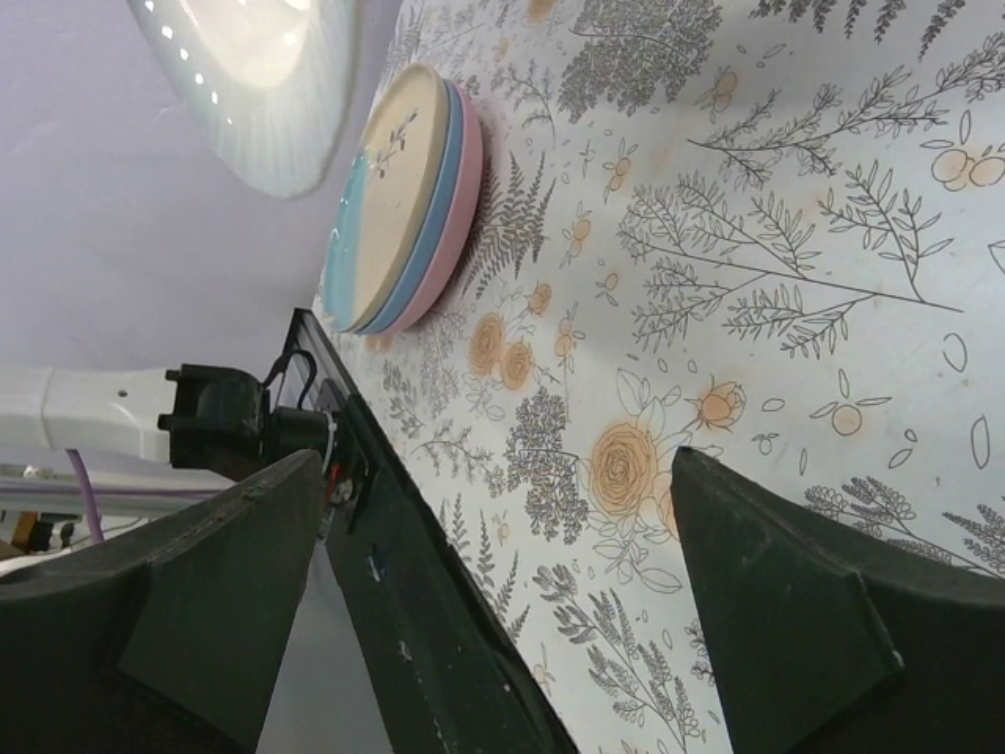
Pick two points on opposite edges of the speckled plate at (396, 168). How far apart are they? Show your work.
Actual size ≈ 19.7 cm
Opposite edges: (340, 330), (431, 69)
Size in pixels = √((431 − 340)² + (330 − 69)²) = 276 px
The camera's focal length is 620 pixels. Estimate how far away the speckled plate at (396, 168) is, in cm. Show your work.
Distance from the camera = focal length × actual size / size in pixels = 620 × 19.7 / 276 = 44.3 cm
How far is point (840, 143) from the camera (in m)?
0.20
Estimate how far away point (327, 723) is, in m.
0.49
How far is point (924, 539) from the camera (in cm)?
16.0
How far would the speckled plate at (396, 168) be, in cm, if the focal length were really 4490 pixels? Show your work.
Distance from the camera = focal length × actual size / size in pixels = 4490 × 19.7 / 276 = 320.5 cm
